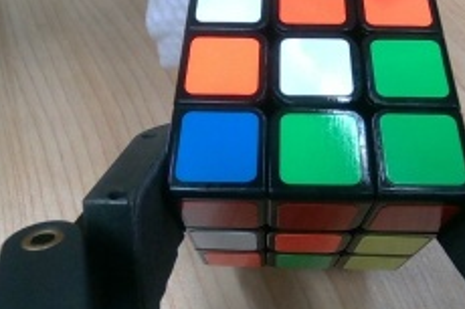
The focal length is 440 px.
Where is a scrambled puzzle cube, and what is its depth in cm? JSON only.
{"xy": [322, 182], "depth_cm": 6.8}
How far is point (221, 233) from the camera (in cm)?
8.5
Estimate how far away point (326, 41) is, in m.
0.08
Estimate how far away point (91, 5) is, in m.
0.21
